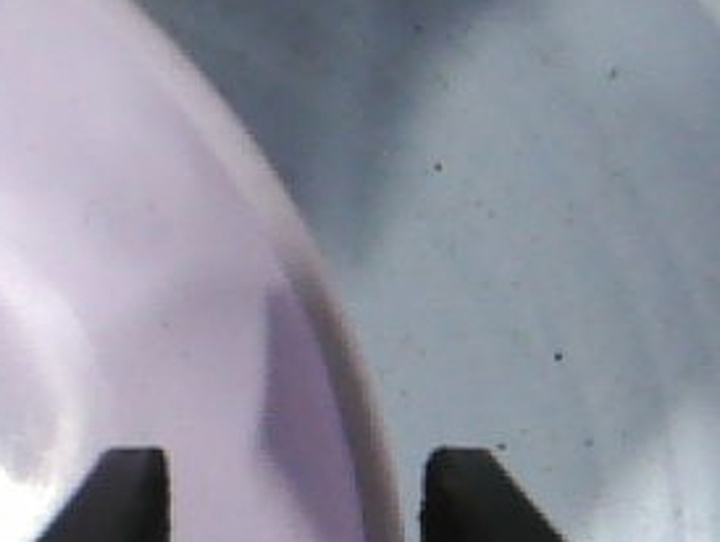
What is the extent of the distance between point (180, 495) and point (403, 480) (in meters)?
0.025

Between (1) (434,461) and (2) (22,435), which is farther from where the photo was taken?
(2) (22,435)

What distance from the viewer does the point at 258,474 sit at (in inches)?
5.35

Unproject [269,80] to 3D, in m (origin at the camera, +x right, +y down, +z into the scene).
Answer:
(-0.010, -0.022, 0.146)

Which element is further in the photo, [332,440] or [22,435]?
[22,435]

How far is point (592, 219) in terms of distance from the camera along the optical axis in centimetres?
13.7

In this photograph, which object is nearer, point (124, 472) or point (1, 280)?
point (124, 472)

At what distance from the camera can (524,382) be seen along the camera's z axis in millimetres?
144

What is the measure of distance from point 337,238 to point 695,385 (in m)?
0.041

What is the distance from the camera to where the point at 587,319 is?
5.50 inches

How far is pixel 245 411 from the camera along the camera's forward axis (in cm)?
13.4

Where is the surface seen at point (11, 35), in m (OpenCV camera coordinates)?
(-0.032, -0.022, 0.118)

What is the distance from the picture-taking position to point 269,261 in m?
0.105

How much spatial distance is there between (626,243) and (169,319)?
0.049 m

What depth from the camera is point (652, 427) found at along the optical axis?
141mm

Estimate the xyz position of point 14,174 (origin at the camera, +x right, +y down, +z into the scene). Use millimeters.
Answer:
(-38, -11, 142)

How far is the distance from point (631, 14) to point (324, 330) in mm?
47

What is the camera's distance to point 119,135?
122mm

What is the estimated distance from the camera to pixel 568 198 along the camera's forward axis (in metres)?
0.138

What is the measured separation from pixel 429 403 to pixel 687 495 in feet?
0.095

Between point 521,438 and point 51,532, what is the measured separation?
0.206 feet
